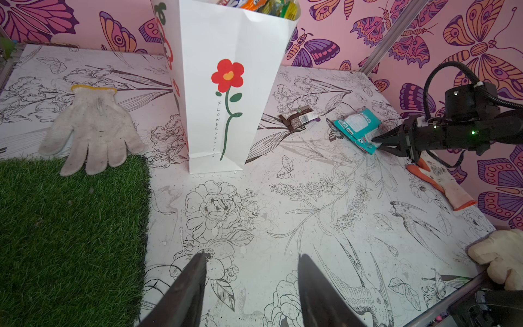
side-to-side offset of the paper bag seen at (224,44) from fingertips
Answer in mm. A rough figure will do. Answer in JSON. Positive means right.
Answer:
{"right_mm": -25}
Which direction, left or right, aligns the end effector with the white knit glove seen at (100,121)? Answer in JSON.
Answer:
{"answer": "left"}
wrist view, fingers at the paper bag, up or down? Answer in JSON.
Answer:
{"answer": "up"}
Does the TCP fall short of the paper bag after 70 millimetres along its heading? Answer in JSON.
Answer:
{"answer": true}
